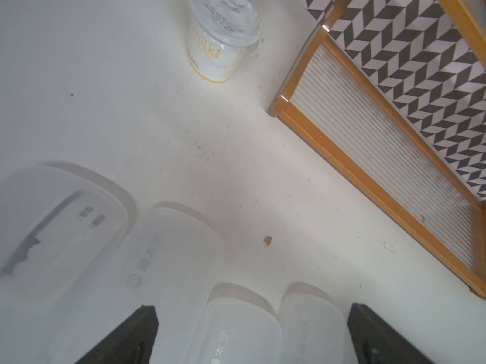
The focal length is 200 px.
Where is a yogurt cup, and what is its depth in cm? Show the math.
Pixel: (217, 53)
Endpoints: (188, 41), (259, 41)
Size in the image = 259 − 188 = 71 px
True size ≈ 7.0 cm
Depth = focal length × true size / size in the image = 200 × 7.0 / 71 = 19.7 cm
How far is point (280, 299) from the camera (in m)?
0.213
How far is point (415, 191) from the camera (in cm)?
34.9
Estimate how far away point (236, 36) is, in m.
0.191
